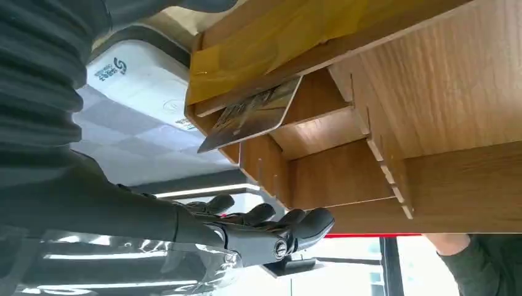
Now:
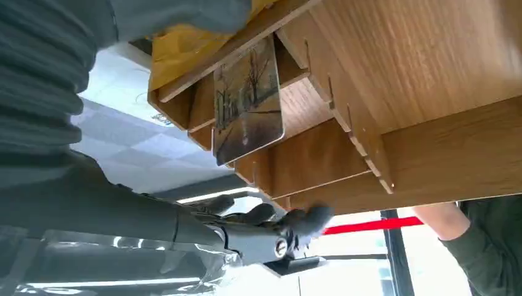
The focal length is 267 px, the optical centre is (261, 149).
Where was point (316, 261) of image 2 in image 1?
[312, 264]
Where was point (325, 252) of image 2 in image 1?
[322, 255]
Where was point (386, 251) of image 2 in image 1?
[380, 258]
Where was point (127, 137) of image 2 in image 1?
[131, 126]
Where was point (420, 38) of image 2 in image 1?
[458, 75]
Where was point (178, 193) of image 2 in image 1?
[177, 185]
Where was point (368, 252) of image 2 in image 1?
[362, 257]
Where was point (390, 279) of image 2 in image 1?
[381, 284]
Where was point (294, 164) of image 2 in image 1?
[315, 180]
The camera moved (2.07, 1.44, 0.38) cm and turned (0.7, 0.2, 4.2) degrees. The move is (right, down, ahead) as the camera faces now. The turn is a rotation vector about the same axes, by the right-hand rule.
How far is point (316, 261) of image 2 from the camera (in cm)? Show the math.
In image 1: (312, 264)
Lens distortion: small
Without the rotation = (312, 264) rotated by (-0.7, -0.2, -4.2) degrees = (320, 264)
Parallax in x = 320 - 316 = 4 px, too small to triangulate
Estimated depth ~ 130.9 cm
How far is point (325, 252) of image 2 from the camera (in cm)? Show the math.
In image 1: (322, 255)
Lens distortion: small
Without the rotation = (322, 255) rotated by (-0.7, -0.2, -4.2) degrees = (329, 254)
Parallax in x = 329 - 325 = 4 px, too small to triangulate
Estimated depth ~ 348.0 cm
